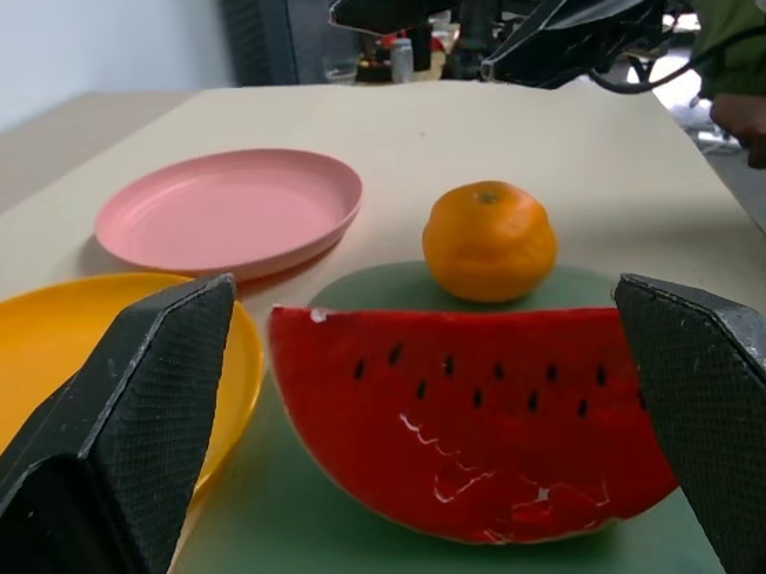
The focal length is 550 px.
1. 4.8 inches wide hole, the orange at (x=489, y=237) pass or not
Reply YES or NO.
YES.
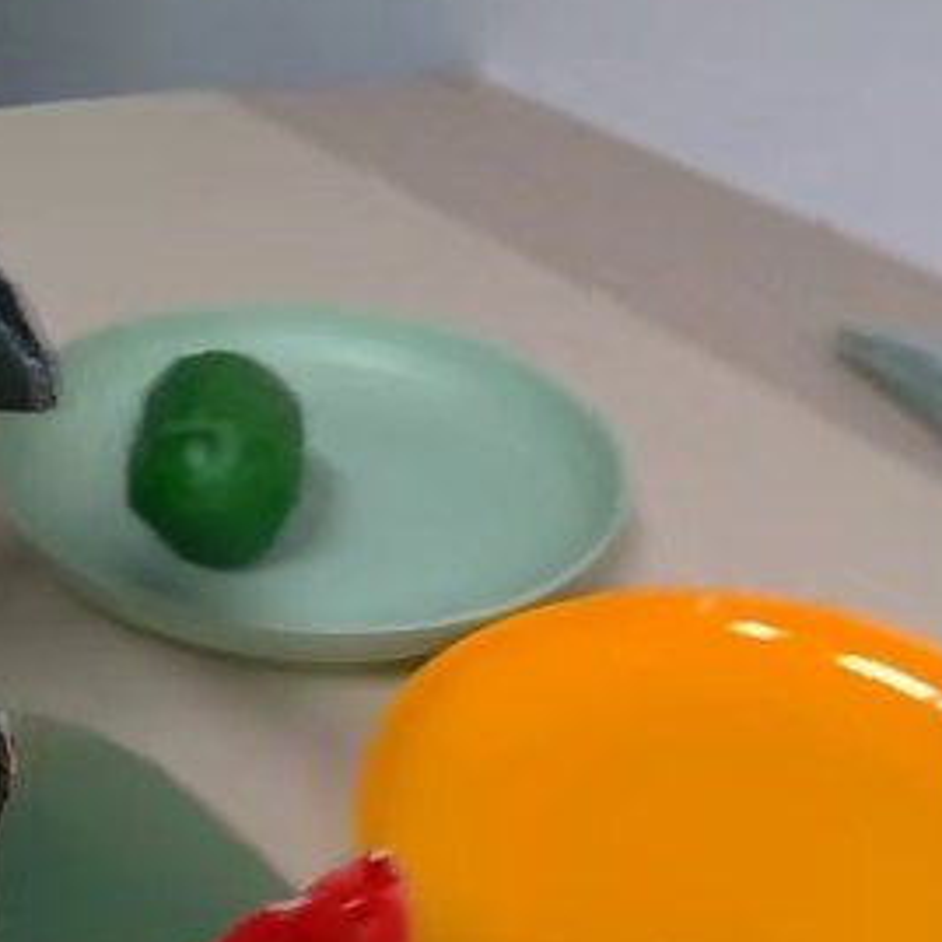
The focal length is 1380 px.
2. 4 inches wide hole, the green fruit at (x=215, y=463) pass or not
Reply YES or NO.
YES.
